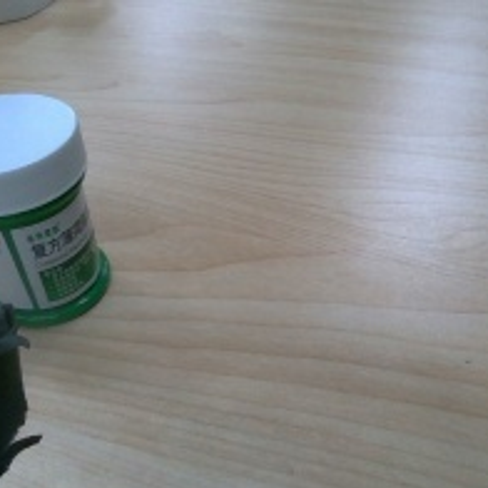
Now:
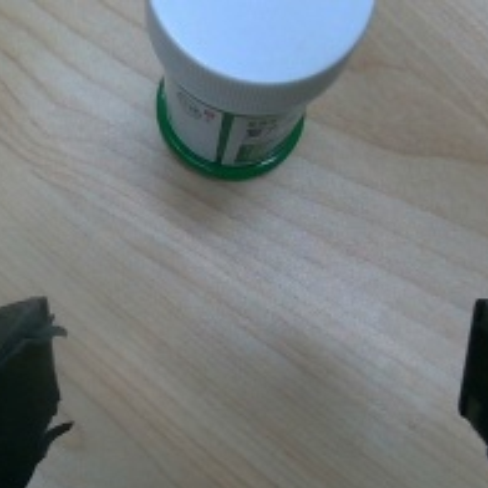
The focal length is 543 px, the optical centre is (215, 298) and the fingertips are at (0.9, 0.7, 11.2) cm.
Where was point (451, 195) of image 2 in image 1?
[251, 283]
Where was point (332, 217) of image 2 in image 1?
[153, 326]
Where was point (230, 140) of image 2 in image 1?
[27, 270]
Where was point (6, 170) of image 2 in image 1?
out of view
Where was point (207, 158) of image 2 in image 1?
[27, 306]
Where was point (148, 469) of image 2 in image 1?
out of view
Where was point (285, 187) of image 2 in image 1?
[107, 317]
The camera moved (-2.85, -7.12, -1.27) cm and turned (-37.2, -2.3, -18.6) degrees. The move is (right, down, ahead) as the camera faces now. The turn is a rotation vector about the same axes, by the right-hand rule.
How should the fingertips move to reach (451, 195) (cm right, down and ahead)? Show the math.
In image 1: (251, 283)
Lens distortion: small
Without the rotation = (251, 283) rotated by (37.2, 2.3, 18.6) degrees = (359, -108)
Shift in y = -108 - 195 = -303 px
Pixels from centre = -108 - 298 = -406 px
Depth = (focal length * move down - pixels from centre * move ahead) / shift = (543 * (-7.12) - (-406) * (-1.27)) / (-303) = (-3866.16 - 515.62) / (-303) = -4381.78 / (-303) = 14.5 cm
Right of the camera = (x - centre x) * depth / focal length = (451 - 215) * 14.5 / 543 = 6.3 cm
Down from the camera = (y - centre y) * depth / focal length = (195 - 298) * 14.5 / 543 = -2.8 cm
Offset = (right, down, depth) - fingertips = (6.3, -2.8, 14.5) - (0.9, 0.7, 11.2) = (5.4, -3.5, 3.3) cm
Is that point where the fingertips would close? no
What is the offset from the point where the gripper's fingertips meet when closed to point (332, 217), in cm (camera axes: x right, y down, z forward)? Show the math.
In image 1: (153, 326)
Lens distortion: small
Without the rotation = (153, 326) rotated by (37.2, 2.3, 18.6) degrees = (225, -88)
Shift in y = -88 - 217 = -305 px
Pixels from centre = -88 - 298 = -386 px
Depth = (focal length * move down - pixels from centre * move ahead) / shift = (543 * (-7.12) - (-386) * (-1.27)) / (-305) = (-3866.16 - 490.22) / (-305) = -4356.38 / (-305) = 14.3 cm
Right of the camera = (x - centre x) * depth / focal length = (332 - 215) * 14.3 / 543 = 3.1 cm
Down from the camera = (y - centre y) * depth / focal length = (217 - 298) * 14.3 / 543 = -2.1 cm
Offset = (right, down, depth) - fingertips = (3.1, -2.1, 14.3) - (0.9, 0.7, 11.2) = (2.2, -2.8, 3.1) cm
Is that point where the fingertips would close? no
